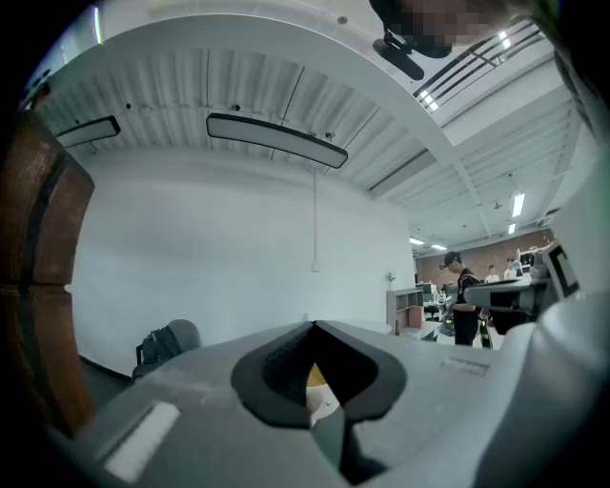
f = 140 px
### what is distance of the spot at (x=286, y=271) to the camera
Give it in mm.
~1323 mm.

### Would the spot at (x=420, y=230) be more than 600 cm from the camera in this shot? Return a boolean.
False

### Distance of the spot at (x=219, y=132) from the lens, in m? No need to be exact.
~0.79 m.

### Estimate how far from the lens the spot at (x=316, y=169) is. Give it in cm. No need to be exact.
~172 cm.

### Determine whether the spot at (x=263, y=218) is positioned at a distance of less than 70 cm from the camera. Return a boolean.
False

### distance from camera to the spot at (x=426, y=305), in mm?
~3308 mm.

